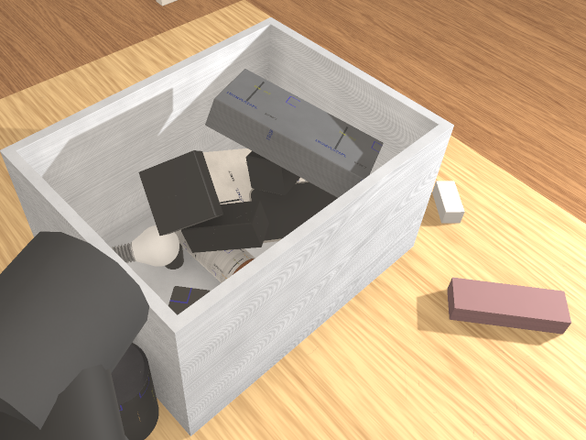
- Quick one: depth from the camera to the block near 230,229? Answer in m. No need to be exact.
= 0.70
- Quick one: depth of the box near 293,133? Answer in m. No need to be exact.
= 0.69
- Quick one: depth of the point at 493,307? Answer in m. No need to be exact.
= 0.79
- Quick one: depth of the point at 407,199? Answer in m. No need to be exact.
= 0.75
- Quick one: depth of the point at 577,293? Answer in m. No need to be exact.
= 0.84
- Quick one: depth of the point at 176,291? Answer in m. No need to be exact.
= 0.77
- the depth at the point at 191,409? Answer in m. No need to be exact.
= 0.64
